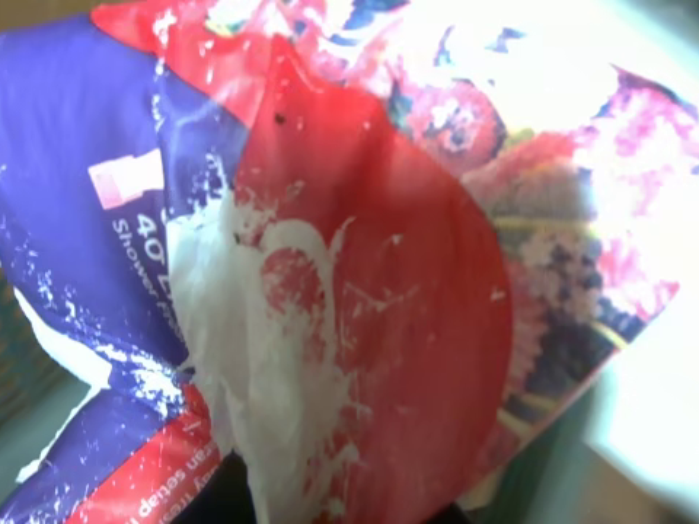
**Going by depth from the camera, is the spot at pixel (10,361) the nearer one relative to the spot at pixel (670,443)?**
yes

**Distance of the spot at pixel (9,438) from camera < 70 centimeters?**
yes

**How far is the spot at pixel (340,463) from where the picture was taken (cm)?**
About 7 centimeters.

**Say the depth of the spot at pixel (613,418). Use cm.**
Its depth is about 58 centimeters.

**Figure out the depth difference between the spot at pixel (679,363) and the closer spot at pixel (50,406)
Use cm.**
Estimated 14 centimeters.

**Find the distance between the spot at pixel (9,438) and the spot at pixel (50,406). Use cm.**
Close to 3 centimeters.

**How far is the spot at pixel (10,361) from the spot at pixel (670,443) (cm)?**
I'd say 65 centimeters.

